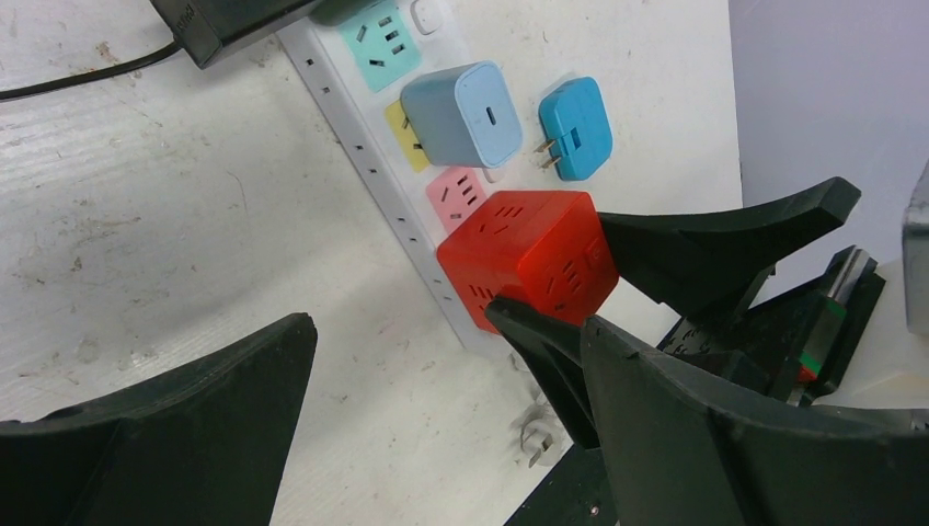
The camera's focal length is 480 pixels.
**Question:** Would it be incorrect to say the plug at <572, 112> sits farther from the lens than the red adapter at <527, 251>?
**Answer:** No.

**Question:** If the black adapter at <214, 26> were perfectly sharp in this shot, would any blur on the plug come from it being behind the focus or in front of the focus?
**Answer:** Behind the focus.

**Question:** Leaving out the nearer of the red adapter at <527, 251> and the black adapter at <214, 26> to the camera, is the red adapter at <527, 251> the one left?
**Answer:** Yes.

**Question:** Sliding the socket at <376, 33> toward the black adapter at <214, 26>? Push it right or left, as the camera sees it?
**Answer:** Left.

**Question:** To stop the red adapter at <527, 251> from being pushed sideways into the socket, which side of the red adapter at <527, 251> should a stopper go on, right or left, as the camera sees it?
**Answer:** Left.

**Question:** From the wrist camera's view, on which side of the gripper, left or right, could another object sit without sharing the plug's side?
**Answer:** Left.

